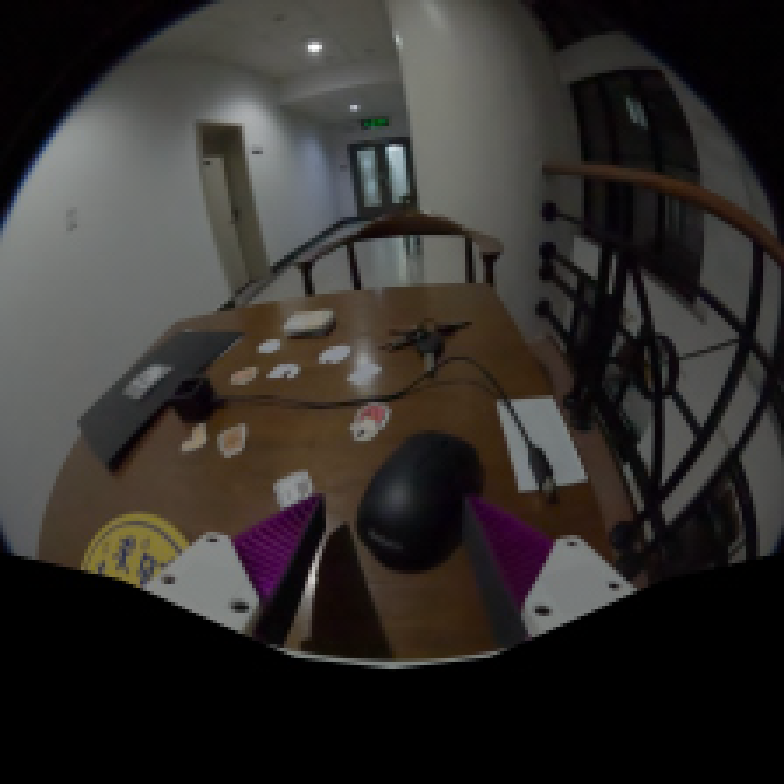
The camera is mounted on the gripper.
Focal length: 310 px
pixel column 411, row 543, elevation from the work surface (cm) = 2.4
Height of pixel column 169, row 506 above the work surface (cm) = 0.0
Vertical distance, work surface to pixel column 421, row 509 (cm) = 3.6
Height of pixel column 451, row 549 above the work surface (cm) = 0.0
